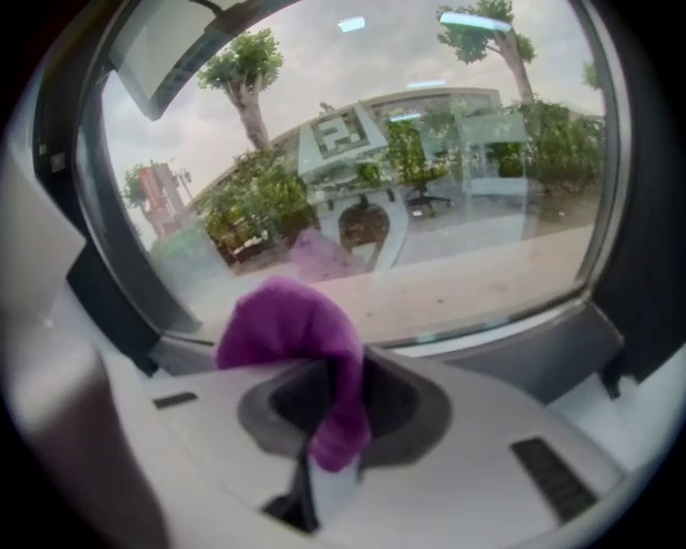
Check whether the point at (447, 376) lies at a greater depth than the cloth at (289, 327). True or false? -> False
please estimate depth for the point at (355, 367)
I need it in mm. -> About 72 millimeters
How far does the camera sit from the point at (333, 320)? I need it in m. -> About 0.077 meters
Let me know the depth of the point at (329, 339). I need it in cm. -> About 7.4 centimeters
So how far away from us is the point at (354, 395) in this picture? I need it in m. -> About 0.073 meters
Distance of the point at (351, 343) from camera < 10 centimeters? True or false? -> True
